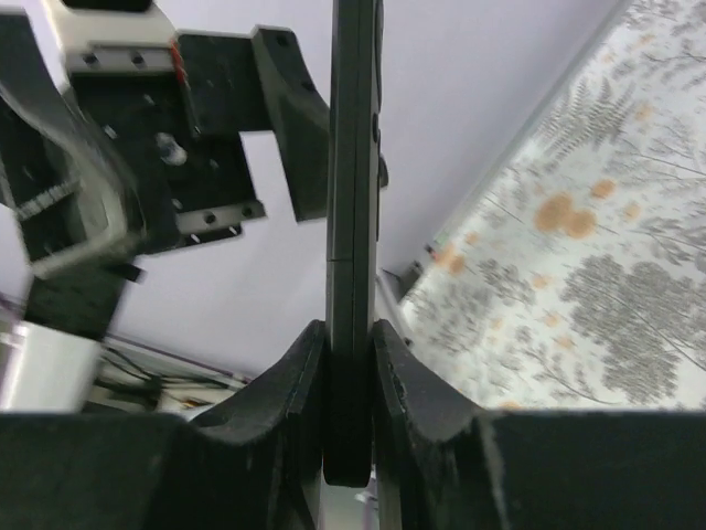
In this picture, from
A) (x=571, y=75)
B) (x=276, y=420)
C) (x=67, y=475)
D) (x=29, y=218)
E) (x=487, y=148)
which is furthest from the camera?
(x=487, y=148)

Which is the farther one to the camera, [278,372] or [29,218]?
[29,218]

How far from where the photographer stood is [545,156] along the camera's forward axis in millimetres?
544

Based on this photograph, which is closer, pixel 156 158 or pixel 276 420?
pixel 276 420

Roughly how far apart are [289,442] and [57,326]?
1.036 ft

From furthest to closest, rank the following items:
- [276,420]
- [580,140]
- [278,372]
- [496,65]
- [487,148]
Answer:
[487,148], [496,65], [580,140], [278,372], [276,420]

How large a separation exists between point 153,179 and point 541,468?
0.212 meters

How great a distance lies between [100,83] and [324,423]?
191 millimetres

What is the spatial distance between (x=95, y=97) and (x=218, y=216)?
7.5 cm

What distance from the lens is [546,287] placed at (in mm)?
465

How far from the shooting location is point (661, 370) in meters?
0.344

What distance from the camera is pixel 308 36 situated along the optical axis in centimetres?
57.0

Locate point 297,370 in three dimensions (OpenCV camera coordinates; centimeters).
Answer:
(-1.2, 2.2, 9.9)

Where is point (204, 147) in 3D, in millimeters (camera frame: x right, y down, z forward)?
(-73, -58, 235)

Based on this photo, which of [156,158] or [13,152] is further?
[156,158]

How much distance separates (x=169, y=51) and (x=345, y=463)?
0.208 metres

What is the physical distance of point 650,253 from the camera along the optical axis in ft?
1.276

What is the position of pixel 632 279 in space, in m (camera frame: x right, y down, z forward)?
(0.231, 0.012, 0.393)

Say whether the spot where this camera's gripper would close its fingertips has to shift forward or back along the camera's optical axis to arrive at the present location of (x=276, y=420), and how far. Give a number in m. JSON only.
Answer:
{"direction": "back", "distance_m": 0.078}

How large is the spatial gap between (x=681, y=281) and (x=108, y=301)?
40.9 cm

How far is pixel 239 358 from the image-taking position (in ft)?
2.654

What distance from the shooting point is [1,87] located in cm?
16.0

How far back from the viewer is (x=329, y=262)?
0.116 meters

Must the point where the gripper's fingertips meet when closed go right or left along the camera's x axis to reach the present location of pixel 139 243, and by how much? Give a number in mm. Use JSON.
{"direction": "left", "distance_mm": 89}

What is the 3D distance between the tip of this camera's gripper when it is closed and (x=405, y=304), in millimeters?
521

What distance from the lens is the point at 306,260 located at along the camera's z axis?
0.731 meters

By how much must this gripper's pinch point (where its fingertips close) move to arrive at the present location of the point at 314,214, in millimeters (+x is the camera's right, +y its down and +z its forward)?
(-17, -43, 74)
